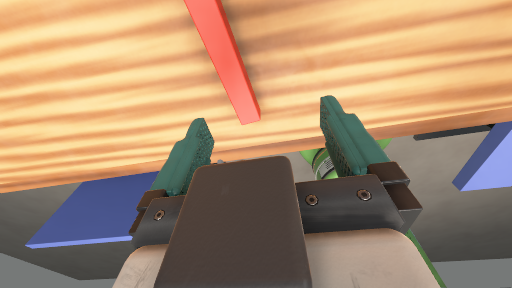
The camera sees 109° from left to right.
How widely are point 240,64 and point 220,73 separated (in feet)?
0.081

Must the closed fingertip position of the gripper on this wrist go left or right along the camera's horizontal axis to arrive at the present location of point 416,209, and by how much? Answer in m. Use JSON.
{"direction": "right", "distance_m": 0.053}

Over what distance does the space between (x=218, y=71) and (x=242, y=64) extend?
0.031 meters

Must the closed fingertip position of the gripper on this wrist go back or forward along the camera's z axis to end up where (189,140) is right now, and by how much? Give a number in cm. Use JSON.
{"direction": "back", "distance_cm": 2.5}

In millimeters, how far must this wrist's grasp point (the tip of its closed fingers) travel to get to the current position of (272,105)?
114

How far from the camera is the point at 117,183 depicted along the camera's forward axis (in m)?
0.653

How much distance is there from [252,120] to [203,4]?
13.2 centimetres

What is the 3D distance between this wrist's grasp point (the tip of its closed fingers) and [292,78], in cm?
11.2

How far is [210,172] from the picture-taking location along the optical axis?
0.057 meters

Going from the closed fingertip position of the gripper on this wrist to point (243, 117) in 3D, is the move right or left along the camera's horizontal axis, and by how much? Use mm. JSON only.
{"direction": "left", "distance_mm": 22}

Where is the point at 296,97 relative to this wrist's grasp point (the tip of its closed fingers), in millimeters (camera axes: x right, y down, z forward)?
(51, -45, 98)

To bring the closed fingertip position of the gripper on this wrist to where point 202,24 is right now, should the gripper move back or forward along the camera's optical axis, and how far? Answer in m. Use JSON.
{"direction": "forward", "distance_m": 0.020}

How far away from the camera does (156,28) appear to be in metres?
0.204

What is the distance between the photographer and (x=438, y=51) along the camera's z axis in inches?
8.47

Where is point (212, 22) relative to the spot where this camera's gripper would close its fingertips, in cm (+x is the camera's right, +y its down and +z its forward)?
(-4.7, -9.7, 1.9)

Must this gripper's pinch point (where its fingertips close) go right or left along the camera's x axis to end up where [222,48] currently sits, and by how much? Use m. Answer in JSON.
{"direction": "left", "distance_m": 0.040}

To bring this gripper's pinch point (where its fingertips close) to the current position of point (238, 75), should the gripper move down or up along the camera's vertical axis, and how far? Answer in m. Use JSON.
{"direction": "up", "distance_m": 0.058}

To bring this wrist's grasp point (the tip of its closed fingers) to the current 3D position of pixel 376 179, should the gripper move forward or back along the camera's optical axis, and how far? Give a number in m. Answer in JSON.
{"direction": "back", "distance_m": 0.090}

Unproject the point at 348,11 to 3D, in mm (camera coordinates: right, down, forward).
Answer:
(97, -138, 192)

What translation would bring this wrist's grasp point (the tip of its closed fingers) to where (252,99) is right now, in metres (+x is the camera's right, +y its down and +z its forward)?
(-0.010, -0.036, 0.071)
